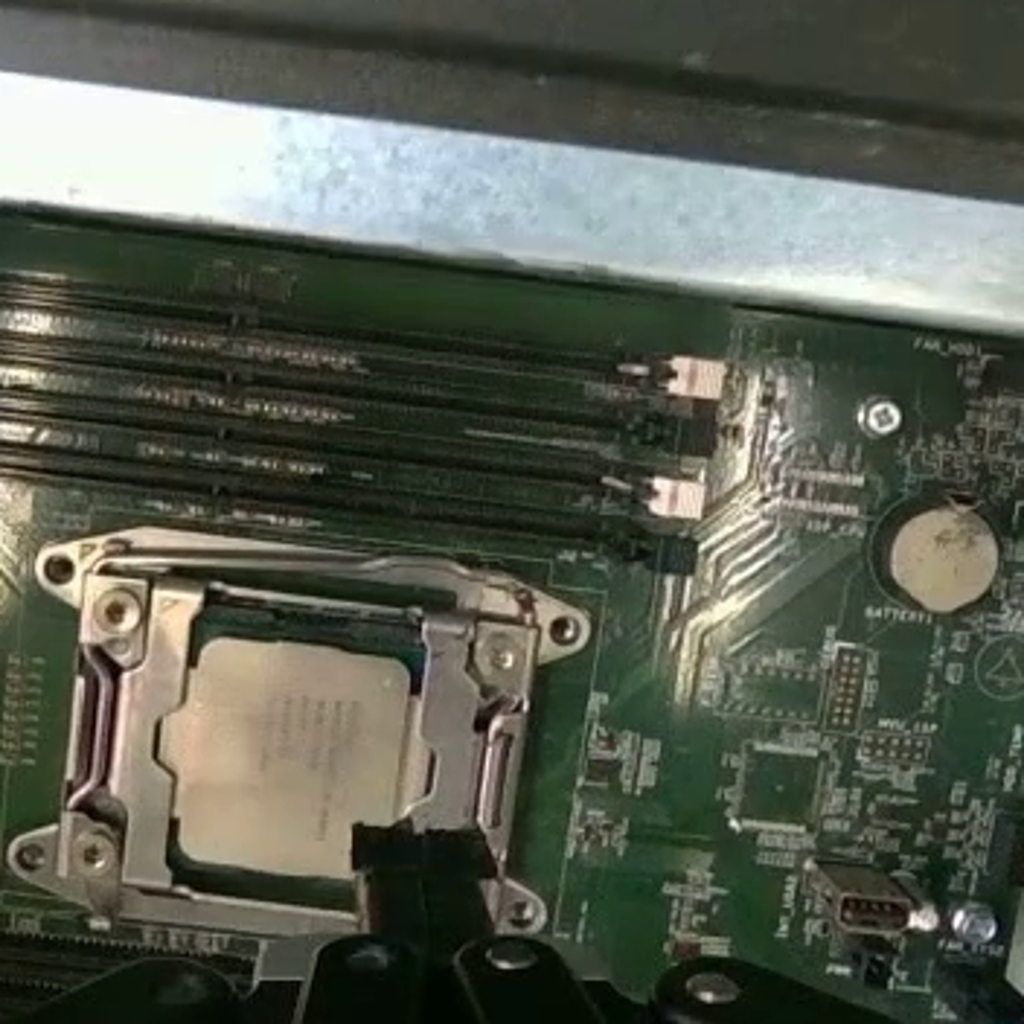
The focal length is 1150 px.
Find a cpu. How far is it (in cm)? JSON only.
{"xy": [295, 746], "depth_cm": 21.1}
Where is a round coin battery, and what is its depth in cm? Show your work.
Pixel: (938, 560)
Opposite edges: (891, 507), (982, 598)
Size in the image = √((982 - 891)² + (598 - 507)²) = 129 px
True size ≈ 2.3 cm
Distance from the camera = focal length × true size / size in the image = 1150 × 2.3 / 129 = 20.5 cm
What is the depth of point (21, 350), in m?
0.210
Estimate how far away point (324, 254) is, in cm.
20.9
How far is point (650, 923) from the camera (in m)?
0.223
